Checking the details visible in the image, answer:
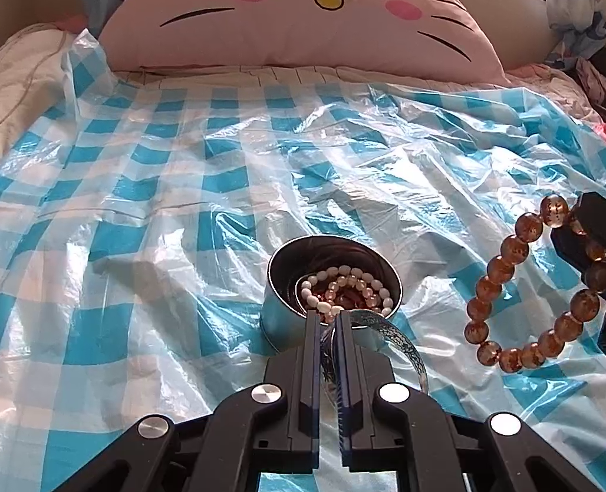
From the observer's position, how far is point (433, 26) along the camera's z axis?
30.68 inches

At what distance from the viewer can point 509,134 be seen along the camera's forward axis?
61.7 centimetres

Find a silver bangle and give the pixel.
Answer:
(392,337)

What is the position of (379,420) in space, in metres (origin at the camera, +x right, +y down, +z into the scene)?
(0.017, 0.039, 0.074)

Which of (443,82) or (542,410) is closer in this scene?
(542,410)

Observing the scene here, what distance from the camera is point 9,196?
1.059 ft

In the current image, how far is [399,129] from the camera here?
60.6cm

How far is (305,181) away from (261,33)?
0.554 meters

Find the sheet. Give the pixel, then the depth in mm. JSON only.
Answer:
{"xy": [99, 259], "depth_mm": 295}

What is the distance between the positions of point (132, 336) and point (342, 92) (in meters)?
0.675

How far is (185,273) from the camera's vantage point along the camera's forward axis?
285mm

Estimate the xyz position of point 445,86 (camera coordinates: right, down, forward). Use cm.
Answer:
(35.2, -39.5, 79.3)

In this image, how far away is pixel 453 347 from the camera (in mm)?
259

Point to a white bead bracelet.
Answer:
(344, 286)

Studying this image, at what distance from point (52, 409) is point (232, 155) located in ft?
1.265

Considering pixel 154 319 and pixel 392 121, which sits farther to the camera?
pixel 392 121

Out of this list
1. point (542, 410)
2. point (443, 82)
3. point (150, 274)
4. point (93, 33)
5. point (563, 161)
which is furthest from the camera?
point (443, 82)

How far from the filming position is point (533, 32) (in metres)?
1.035

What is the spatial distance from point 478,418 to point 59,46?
0.932m

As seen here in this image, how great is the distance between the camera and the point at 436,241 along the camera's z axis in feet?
1.105

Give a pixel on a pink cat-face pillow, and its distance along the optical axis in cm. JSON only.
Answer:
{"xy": [299, 5], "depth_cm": 73.8}
